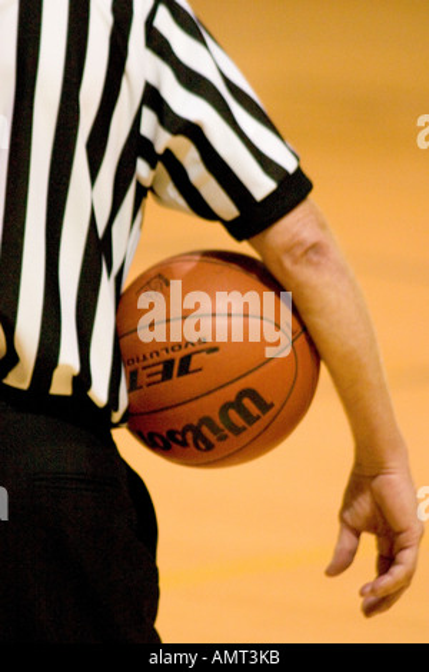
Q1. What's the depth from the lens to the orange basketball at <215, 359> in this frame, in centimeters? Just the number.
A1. 159.9

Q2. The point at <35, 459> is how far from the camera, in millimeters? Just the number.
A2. 1396

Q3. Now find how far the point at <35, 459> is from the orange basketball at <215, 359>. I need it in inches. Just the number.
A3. 11.2

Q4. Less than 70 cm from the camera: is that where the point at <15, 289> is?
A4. no

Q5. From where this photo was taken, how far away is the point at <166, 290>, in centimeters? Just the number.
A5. 161.9

